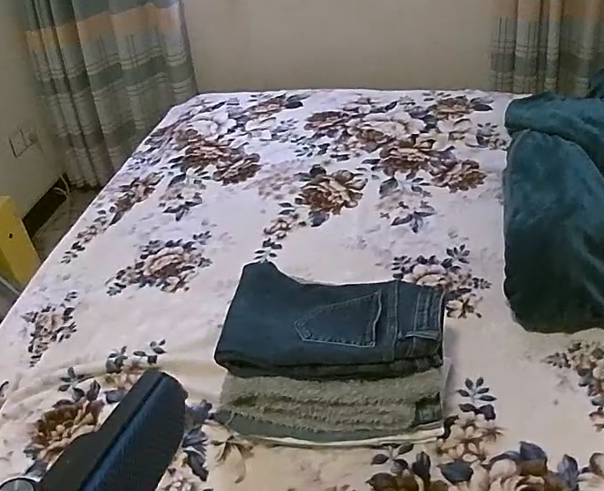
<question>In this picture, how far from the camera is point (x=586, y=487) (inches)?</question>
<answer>23.1 inches</answer>
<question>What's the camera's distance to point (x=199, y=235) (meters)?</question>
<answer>1.137 meters</answer>
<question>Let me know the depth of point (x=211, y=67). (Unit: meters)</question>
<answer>1.913 meters</answer>
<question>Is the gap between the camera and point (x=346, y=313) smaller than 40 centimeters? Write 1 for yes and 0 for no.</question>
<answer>0</answer>
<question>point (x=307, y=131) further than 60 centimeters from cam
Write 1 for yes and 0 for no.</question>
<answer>1</answer>
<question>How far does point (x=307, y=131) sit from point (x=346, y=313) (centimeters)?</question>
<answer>80.8 centimeters</answer>
